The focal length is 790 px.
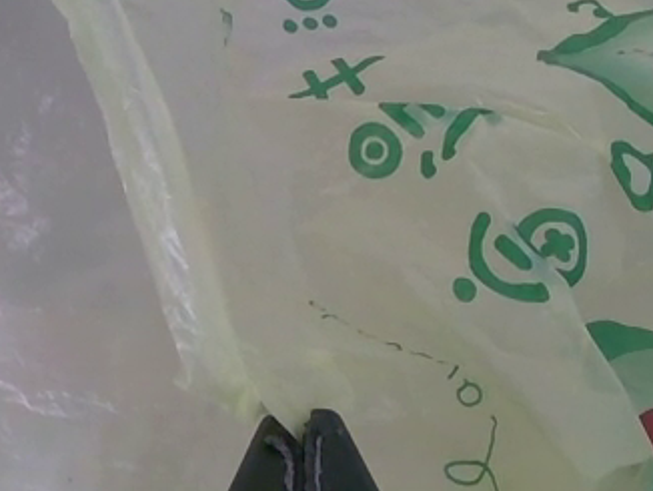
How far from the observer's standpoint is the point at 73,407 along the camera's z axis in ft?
0.936

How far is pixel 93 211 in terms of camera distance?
11.64 inches

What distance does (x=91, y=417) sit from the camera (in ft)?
0.927

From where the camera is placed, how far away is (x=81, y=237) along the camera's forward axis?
0.978ft

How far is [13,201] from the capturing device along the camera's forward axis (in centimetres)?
30.2
